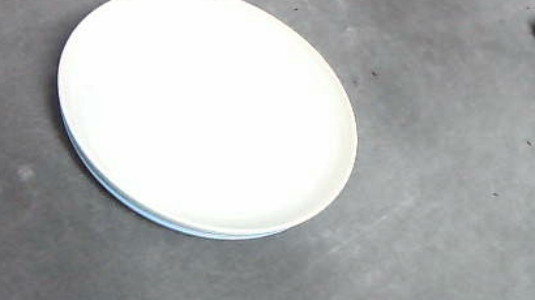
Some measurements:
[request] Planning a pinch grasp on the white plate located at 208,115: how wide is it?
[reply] 211 millimeters, roughly.
